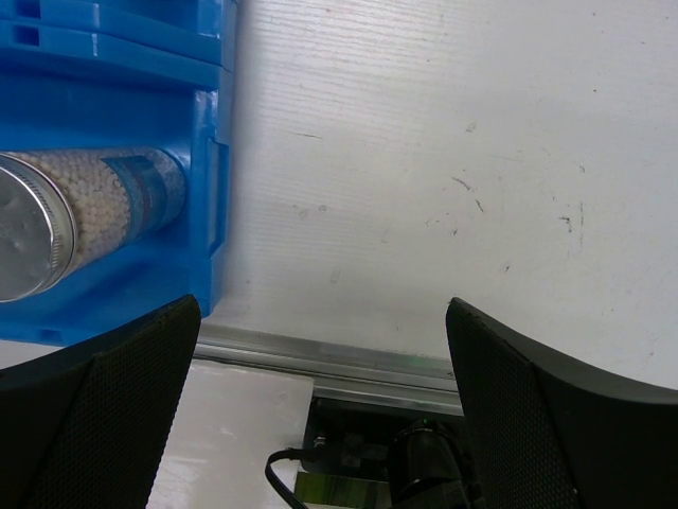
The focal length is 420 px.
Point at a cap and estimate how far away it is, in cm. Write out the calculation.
Position in the image: (38, 230)
Edges: (38, 171), (38, 292)
Size in pixels = 292 − 171 = 121 px
Actual size ≈ 4.8 cm
Depth = focal length × actual size / size in pixels = 420 × 4.8 / 121 = 16.7 cm
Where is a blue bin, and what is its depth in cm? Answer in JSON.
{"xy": [78, 87], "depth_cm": 28.0}
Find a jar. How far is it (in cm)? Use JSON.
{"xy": [74, 206], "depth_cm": 16.9}
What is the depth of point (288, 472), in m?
0.365
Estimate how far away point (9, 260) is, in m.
0.157
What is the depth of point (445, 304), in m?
0.327
